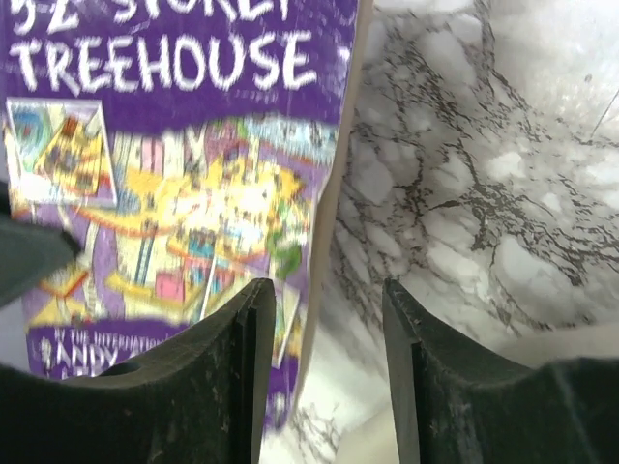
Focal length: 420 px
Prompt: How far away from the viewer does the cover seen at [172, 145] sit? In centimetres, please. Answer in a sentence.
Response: The camera is 15.6 cm from the cover seen at [172, 145].

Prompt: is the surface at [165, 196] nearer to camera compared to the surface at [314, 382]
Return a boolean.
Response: true

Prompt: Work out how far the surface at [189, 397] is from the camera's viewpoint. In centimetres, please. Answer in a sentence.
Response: The surface at [189, 397] sits about 7.1 cm away.

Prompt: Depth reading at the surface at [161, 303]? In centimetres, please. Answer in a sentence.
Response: The depth is 18.0 cm.

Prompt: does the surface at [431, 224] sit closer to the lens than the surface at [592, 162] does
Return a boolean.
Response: false

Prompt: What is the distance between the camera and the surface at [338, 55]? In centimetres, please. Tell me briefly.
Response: 12.9 cm.

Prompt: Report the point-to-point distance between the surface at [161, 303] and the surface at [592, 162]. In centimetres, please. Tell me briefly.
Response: Approximately 17.7 cm.

